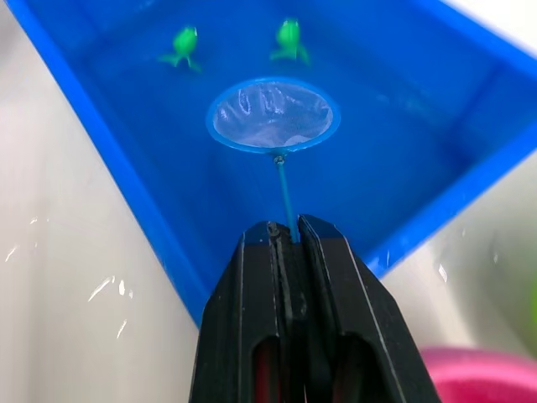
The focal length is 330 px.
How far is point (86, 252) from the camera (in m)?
0.221
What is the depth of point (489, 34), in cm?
16.0
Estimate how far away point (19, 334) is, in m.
0.203
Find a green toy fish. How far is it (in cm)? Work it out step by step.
Position in the image: (288, 37)
Edge pixels: (290, 58), (295, 20)
Size in the image = √((295 − 290)² + (58 − 20)²) = 38 px
True size ≈ 2.9 cm
Depth = focal length × true size / size in the image = 330 × 2.9 / 38 = 25.2 cm
